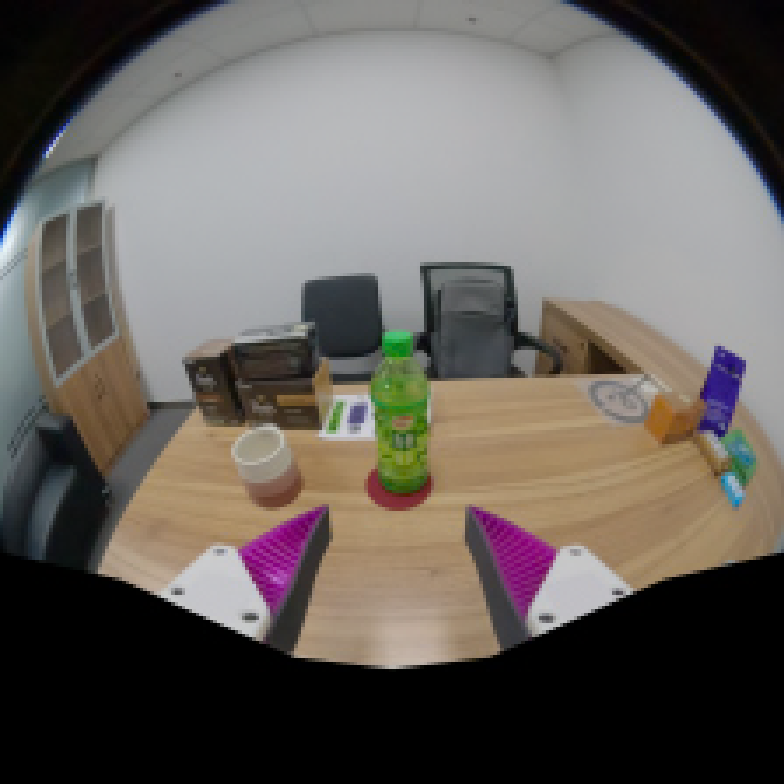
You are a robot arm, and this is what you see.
what depth is the long wooden table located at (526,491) at
Answer in mm. Roughly is fine. Answer: Its depth is about 364 mm.
Quick check: width of the green plastic bottle in mm? Roughly is fine. Answer: Close to 52 mm.
What's the depth of the dark red coaster in this frame in mm? Roughly is fine. Answer: 377 mm or so.
What's the depth of the green plastic bottle in this frame in mm? Roughly is fine. Answer: I'd say 314 mm.
